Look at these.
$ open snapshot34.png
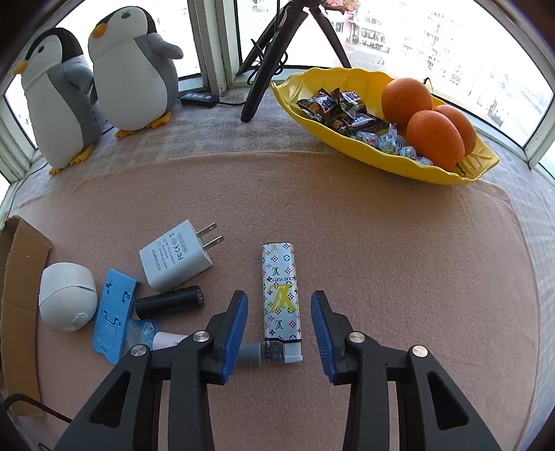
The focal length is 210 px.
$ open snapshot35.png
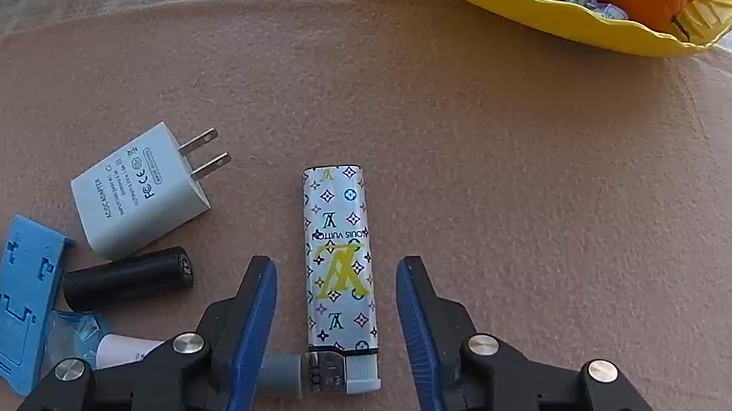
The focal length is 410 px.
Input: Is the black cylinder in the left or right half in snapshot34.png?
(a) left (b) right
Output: a
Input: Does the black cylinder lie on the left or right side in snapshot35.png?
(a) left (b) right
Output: a
